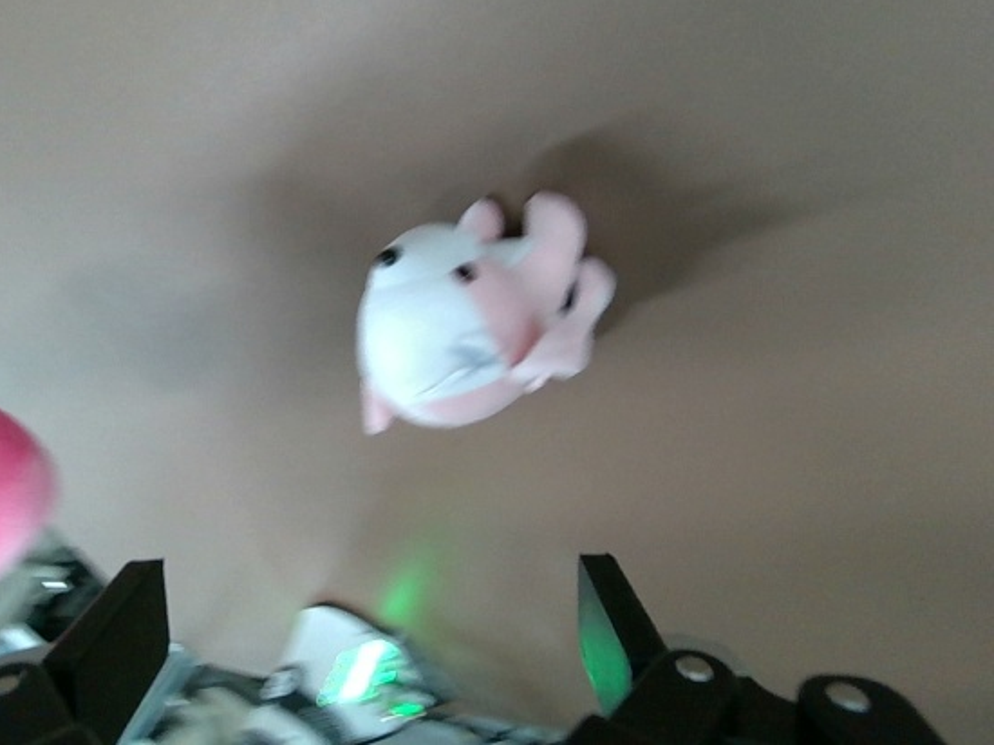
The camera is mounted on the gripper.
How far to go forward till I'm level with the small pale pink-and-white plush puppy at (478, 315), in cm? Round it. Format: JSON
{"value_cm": 20}

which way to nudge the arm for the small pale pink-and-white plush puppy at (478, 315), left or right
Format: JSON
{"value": "right"}

